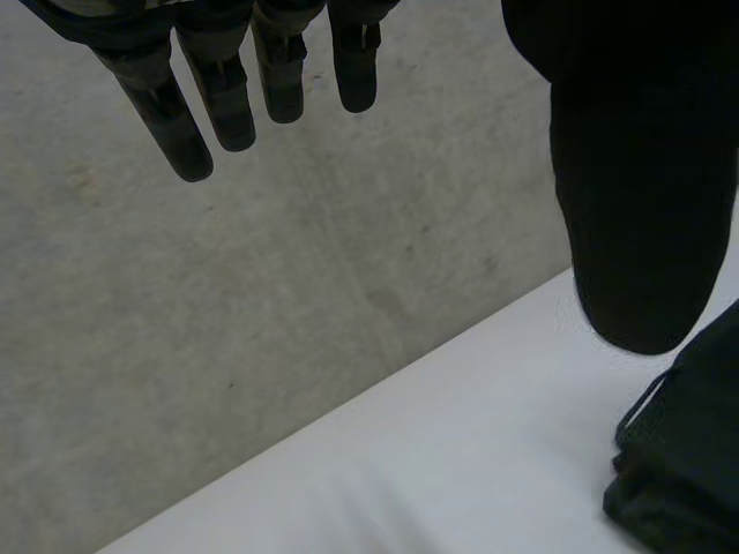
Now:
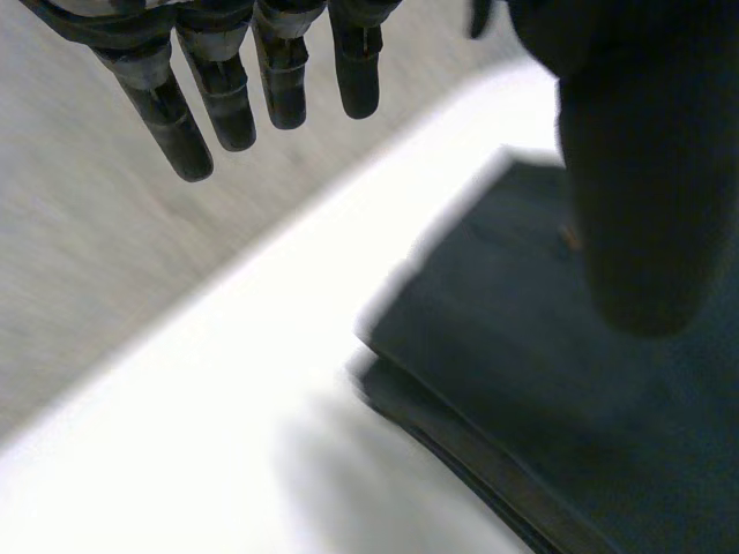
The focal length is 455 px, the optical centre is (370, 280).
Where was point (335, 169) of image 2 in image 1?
[523, 276]
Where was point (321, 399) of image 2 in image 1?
[543, 517]
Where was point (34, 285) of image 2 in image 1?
[250, 346]
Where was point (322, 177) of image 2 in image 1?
[509, 282]
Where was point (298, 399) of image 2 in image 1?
[512, 511]
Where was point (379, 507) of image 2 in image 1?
out of view
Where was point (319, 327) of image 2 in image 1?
[526, 434]
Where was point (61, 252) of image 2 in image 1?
[277, 321]
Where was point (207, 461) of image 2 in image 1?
out of view
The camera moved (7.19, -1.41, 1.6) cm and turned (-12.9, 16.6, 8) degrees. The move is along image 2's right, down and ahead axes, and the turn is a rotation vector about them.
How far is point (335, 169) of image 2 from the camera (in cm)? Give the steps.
In image 1: (523, 276)
Lens distortion: small
Corrected for the turn = (523, 276) rotated by (12.9, -16.6, -8) degrees = (379, 162)
Shift in x = 379 - 335 = 44 px
Pixels from centre = 379 - 370 = 9 px
Depth = (focal length · move right - pixels from centre · move ahead) / shift = (455 · 7.19 - 9 · 1.6) / 44 = (3271.45 - 14.4) / 44 = 3257.05 / 44 = 74.0 cm
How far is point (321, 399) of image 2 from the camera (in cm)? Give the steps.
In image 1: (543, 517)
Lens distortion: small
Corrected for the turn = (543, 517) rotated by (12.9, -16.6, -8) degrees = (416, 374)
Shift in x = 416 - 321 = 95 px
Pixels from centre = 416 - 370 = 46 px
Depth = (focal length · move right - pixels from centre · move ahead) / shift = (455 · 7.19 - 46 · 1.6) / 95 = (3271.45 - 73.6) / 95 = 3197.85 / 95 = 33.7 cm
